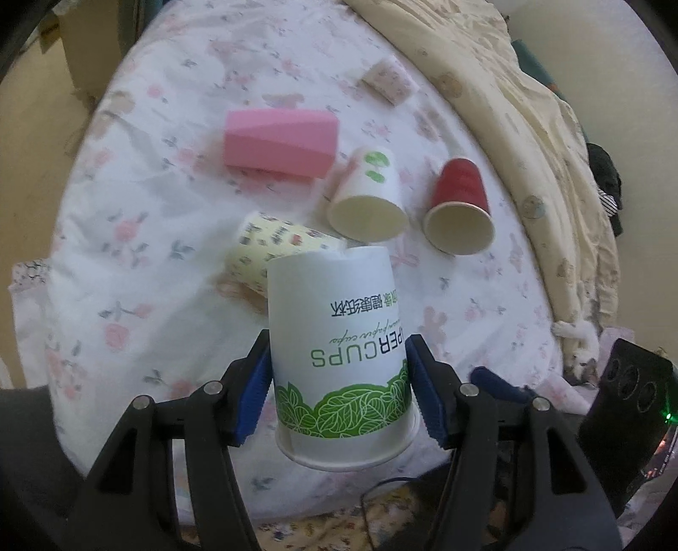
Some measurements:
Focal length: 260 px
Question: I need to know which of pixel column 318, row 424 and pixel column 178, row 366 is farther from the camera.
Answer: Pixel column 178, row 366

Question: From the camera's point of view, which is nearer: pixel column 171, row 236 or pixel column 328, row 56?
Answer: Pixel column 171, row 236

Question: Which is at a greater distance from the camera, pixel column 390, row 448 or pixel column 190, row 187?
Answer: Pixel column 190, row 187

